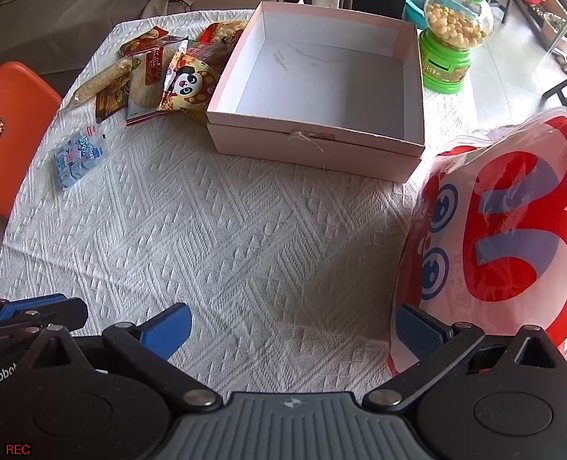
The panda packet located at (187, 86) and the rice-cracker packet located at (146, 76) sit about 2.9 in from each other.
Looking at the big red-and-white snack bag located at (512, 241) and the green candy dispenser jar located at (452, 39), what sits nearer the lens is the big red-and-white snack bag.
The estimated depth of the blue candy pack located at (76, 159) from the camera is 12.6 in.
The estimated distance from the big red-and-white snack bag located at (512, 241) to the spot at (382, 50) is 13.1 in.
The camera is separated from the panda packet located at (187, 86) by 12.1 in.
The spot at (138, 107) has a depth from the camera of 13.3 in.
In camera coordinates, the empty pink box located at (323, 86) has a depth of 13.6 in.
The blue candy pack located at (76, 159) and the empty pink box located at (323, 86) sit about 12.4 in from each other.
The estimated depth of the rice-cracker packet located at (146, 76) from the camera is 13.0 in.
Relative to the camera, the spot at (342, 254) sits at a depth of 11.3 in.
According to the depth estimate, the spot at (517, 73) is 42.1 in from the camera.
